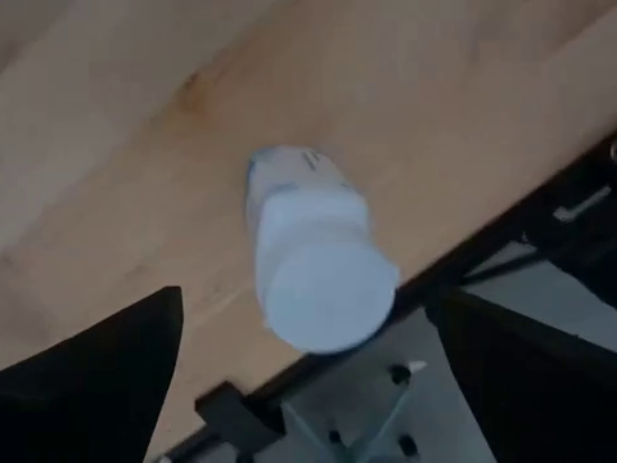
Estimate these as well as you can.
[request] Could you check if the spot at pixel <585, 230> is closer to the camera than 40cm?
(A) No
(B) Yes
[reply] (B)
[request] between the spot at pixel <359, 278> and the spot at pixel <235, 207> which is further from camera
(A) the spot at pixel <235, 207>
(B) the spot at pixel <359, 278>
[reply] (A)
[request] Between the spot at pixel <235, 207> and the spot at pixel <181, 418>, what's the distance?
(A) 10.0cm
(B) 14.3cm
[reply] (B)
